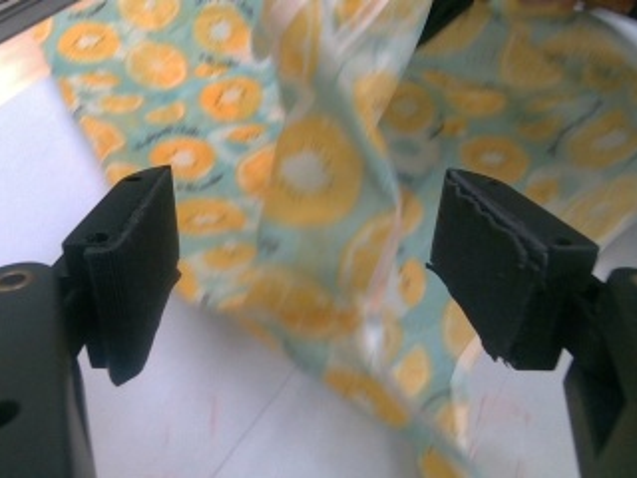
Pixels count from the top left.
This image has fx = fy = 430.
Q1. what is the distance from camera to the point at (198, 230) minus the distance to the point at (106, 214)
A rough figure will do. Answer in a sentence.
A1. The offset in depth of the point at (198, 230) relative to the point at (106, 214) is 17 cm.

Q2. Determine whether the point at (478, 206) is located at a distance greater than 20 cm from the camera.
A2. nope

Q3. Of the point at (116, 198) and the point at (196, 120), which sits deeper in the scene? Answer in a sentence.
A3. Between the point at (116, 198) and the point at (196, 120), the more distant from the lens is the point at (196, 120).

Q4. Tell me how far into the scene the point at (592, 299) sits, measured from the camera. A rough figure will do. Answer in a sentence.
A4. The distance between the camera and the point at (592, 299) comes out to 8 cm.

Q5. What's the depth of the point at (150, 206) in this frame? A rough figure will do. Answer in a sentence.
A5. Seen from the camera, the point at (150, 206) lies at a depth of 9 cm.

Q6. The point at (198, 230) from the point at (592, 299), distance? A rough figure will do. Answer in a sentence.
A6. The distance separating the point at (198, 230) and the point at (592, 299) is roughly 21 cm.

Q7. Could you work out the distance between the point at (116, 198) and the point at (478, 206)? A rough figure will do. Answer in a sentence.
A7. The real-world distance between the point at (116, 198) and the point at (478, 206) is approximately 8 cm.

